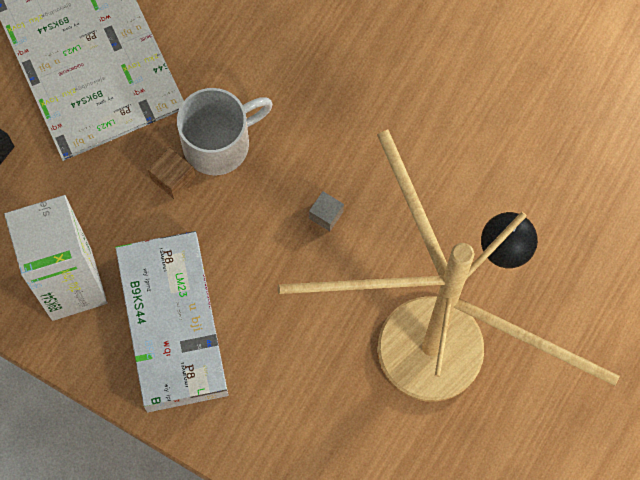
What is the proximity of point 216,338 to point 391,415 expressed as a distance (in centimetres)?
21.5

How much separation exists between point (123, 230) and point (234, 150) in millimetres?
163

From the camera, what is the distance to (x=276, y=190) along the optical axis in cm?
176.9

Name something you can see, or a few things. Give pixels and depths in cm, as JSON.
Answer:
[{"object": "ball", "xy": [513, 242], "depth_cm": 148.2}]

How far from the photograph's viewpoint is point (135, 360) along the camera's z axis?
170.8cm

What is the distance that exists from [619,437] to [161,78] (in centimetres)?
67.9

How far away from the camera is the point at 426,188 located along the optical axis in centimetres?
177.1

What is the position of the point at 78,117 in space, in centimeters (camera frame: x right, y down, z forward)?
(-28.7, -14.5, 178.5)

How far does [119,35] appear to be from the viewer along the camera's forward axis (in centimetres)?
181.7

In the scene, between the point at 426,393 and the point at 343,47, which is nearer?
the point at 426,393

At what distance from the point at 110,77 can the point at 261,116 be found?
191mm

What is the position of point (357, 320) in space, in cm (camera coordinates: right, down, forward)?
(4.3, 9.2, 172.3)

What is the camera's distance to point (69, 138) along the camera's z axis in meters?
1.777

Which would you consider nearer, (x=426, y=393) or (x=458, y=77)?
(x=426, y=393)

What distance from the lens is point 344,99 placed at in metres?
1.804

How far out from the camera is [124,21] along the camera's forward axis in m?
1.822

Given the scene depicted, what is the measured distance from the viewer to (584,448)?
5.516 feet
